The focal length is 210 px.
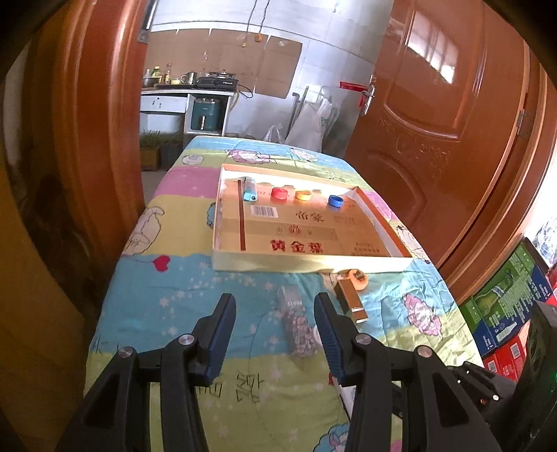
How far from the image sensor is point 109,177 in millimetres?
176

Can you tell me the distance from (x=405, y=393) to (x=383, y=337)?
18.3cm

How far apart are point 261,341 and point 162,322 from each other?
9.6cm

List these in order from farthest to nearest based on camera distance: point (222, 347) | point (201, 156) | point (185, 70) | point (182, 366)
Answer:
point (185, 70), point (201, 156), point (222, 347), point (182, 366)

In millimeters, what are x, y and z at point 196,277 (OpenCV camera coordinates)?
(-87, 38, 219)

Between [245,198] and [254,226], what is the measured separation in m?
0.068

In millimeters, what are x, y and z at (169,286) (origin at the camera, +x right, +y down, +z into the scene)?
(-112, 45, 201)

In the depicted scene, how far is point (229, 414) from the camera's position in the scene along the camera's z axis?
12.7 centimetres

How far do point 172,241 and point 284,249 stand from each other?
146mm

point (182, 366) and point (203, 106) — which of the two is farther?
point (203, 106)

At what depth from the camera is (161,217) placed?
10.70 inches

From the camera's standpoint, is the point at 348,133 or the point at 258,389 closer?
the point at 258,389

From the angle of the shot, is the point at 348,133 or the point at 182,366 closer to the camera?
the point at 182,366

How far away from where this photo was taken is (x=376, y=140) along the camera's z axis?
872 mm

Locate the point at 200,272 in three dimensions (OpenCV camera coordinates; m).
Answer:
(-0.085, 0.033, 0.226)

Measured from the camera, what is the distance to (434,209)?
1.922 feet

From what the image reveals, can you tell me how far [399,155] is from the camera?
0.733m

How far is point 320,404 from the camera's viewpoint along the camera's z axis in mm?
148

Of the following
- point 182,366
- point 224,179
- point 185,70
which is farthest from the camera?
point 185,70

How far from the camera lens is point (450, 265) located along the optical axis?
54.8 cm

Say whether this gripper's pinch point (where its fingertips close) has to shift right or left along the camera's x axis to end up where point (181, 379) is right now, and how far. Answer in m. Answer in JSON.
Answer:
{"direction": "left", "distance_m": 0.031}

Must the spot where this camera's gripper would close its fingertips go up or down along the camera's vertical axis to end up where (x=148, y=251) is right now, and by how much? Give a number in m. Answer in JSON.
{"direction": "up", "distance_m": 0.025}

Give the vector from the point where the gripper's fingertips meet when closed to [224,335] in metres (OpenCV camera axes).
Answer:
(-0.024, 0.008, -0.040)

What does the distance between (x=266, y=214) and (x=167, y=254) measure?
15.7 centimetres

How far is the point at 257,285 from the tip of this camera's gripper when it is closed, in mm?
106

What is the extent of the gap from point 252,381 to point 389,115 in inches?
42.67

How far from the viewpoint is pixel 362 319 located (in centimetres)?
21.0
